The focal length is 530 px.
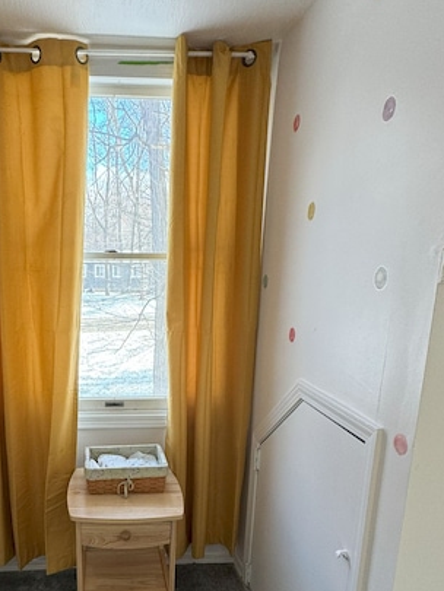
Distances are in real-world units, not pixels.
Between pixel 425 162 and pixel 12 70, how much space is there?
4.99 feet

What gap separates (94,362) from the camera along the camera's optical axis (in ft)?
7.77

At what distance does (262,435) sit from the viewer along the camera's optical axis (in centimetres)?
223

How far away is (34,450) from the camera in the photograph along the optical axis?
7.20ft

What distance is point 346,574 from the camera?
153 centimetres

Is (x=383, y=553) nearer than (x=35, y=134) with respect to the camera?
Yes

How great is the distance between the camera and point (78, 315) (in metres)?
2.12

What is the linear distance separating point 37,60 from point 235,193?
2.99 ft

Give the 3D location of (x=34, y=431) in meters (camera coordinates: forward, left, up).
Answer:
(2.18, 0.83, -0.60)

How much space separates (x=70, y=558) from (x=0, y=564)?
340 millimetres

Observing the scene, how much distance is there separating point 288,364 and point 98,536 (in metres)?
0.98

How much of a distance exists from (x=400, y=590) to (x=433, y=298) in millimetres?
738

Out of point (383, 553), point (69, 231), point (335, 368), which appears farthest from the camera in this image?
point (69, 231)

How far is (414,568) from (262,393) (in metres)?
1.00

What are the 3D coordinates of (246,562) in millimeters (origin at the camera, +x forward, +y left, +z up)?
(2329, -112, -1231)

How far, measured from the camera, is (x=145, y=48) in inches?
87.7

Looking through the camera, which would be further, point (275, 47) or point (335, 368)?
point (275, 47)

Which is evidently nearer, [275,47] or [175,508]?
[175,508]

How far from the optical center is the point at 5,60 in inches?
80.7

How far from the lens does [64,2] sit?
1.84 m

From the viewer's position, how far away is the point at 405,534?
1322mm

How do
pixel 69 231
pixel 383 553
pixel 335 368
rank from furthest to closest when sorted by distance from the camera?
pixel 69 231, pixel 335 368, pixel 383 553

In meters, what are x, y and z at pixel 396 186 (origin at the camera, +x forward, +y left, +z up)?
(1.45, -0.41, 0.25)
